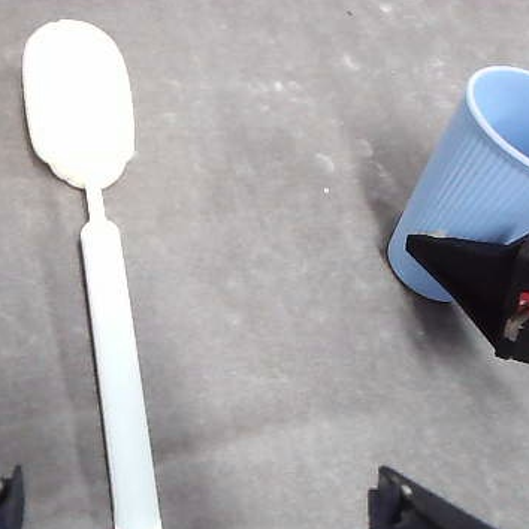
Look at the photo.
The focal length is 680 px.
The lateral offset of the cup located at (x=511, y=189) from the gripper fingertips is 14 cm right.
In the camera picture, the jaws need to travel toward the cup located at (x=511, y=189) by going up.
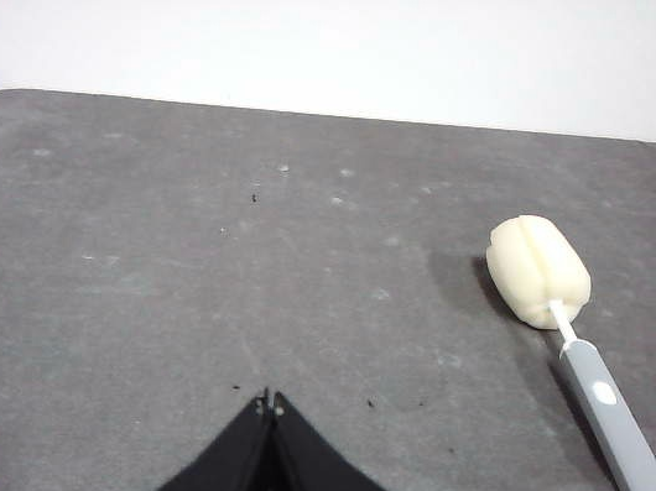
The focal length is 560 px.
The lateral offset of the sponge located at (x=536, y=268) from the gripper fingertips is 17 cm right.
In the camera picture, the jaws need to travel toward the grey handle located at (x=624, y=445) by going down.
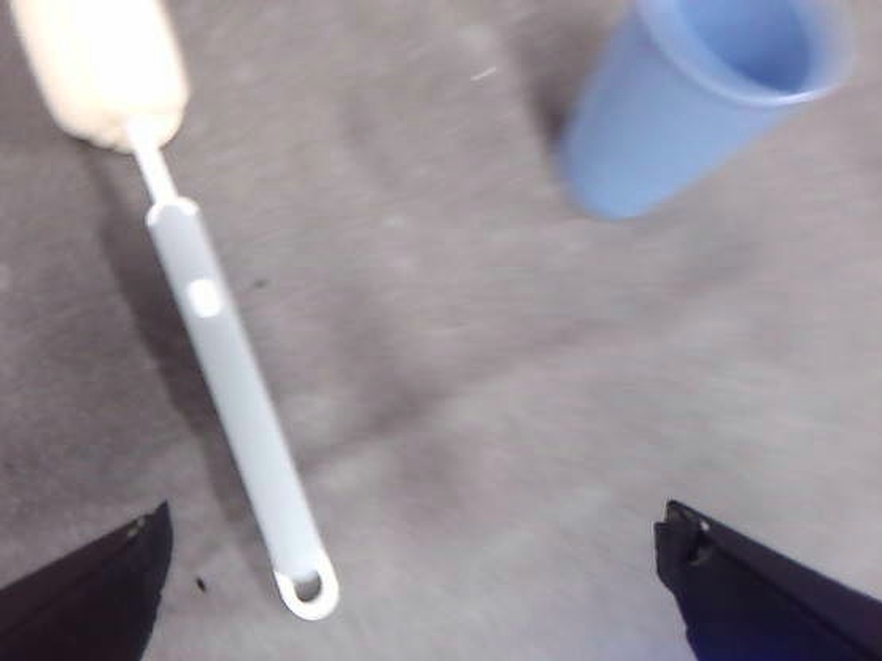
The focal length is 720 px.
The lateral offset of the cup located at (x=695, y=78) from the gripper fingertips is 10 cm right.
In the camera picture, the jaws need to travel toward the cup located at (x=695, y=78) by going up.
